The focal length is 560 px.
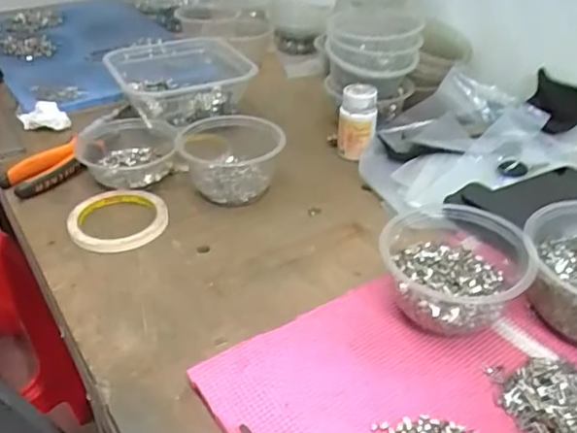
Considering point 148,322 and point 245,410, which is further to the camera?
point 148,322

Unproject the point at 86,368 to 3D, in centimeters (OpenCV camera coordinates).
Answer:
(-15.6, 11.7, 43.0)

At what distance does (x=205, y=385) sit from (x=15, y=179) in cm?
37.7

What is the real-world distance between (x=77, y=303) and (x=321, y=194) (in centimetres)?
28.3

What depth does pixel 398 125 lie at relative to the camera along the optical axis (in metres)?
0.712

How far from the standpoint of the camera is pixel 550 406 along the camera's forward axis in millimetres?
374

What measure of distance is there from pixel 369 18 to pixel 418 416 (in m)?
0.575

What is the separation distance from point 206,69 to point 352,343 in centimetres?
53.9

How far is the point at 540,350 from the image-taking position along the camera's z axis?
43.3 cm

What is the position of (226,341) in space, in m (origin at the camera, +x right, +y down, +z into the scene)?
(-0.049, 0.100, 0.446)

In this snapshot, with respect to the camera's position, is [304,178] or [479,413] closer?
[479,413]

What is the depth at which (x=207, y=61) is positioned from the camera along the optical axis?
81.9 centimetres

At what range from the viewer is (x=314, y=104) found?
0.834 meters

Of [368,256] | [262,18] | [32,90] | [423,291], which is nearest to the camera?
[423,291]

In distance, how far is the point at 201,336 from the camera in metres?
0.448

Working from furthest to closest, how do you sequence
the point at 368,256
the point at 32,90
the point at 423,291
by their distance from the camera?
the point at 32,90 → the point at 368,256 → the point at 423,291

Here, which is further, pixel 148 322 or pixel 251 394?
pixel 148 322

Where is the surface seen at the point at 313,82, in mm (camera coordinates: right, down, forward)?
(39, -212, 876)

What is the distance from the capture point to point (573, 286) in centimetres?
42.0

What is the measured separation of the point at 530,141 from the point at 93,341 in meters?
0.540

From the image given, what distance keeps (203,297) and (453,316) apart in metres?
0.208

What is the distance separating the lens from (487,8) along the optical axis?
2.775 feet

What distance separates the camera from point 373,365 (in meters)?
0.415
